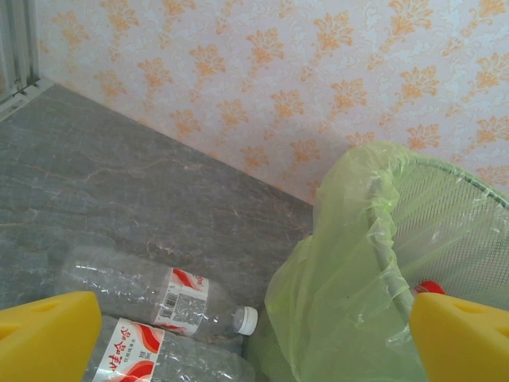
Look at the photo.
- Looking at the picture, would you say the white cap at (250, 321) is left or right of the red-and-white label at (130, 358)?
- right
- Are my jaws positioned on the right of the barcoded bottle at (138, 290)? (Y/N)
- Y
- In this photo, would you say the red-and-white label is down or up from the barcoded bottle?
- down
